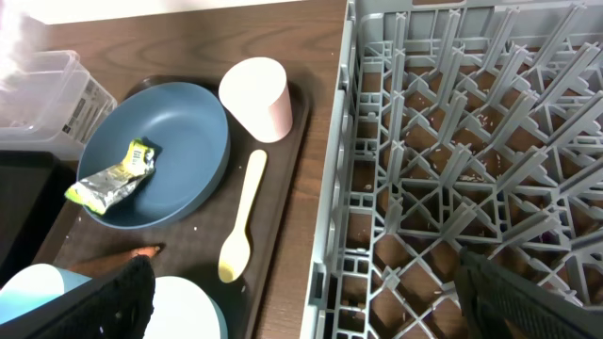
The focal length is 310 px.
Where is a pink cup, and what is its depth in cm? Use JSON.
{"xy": [254, 89], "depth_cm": 34.7}
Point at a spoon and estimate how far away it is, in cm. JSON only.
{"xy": [236, 250], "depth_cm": 33.5}
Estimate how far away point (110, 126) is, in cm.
41.3
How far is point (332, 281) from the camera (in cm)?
29.4
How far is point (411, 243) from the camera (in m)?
0.302
